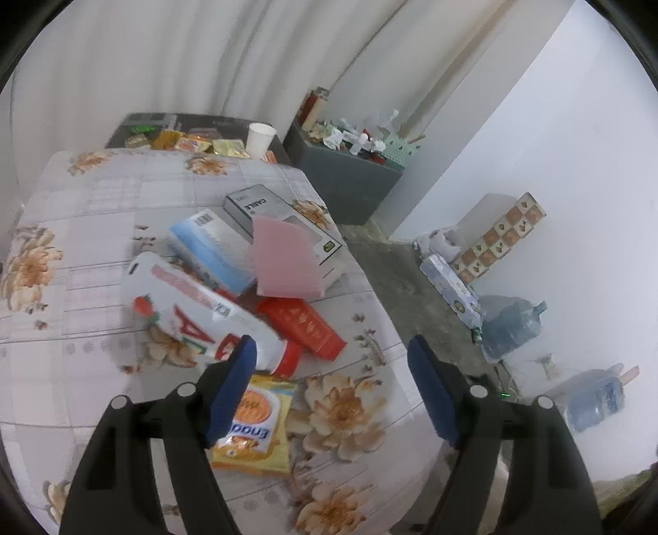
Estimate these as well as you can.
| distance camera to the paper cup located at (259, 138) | 21.0 in |
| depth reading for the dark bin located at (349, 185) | 42.1 in |
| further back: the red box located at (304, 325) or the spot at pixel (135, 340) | the red box located at (304, 325) |
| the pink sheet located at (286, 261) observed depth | 11.4 in |
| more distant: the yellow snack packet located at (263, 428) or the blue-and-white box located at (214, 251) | the blue-and-white box |
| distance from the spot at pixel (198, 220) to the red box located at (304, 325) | 7.4 in |
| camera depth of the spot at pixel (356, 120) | 42.6 in |
